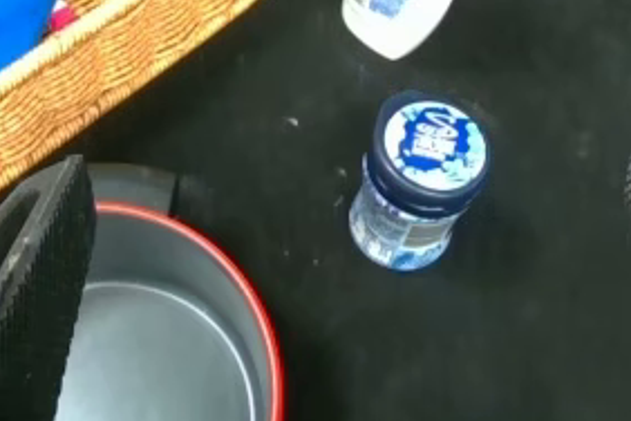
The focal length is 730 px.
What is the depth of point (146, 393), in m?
0.309
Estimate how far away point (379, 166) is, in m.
0.282
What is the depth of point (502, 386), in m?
0.320
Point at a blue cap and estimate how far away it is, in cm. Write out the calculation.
Location: (428, 162)
Opposite edges: (373, 140), (484, 174)
Apparent size = sqrt((484 - 373)^2 + (174 - 140)^2) = 116 px
Physical size: about 4.5 cm
Depth = focal length * physical size / apparent size = 730 * 4.5 / 116 = 28.3 cm
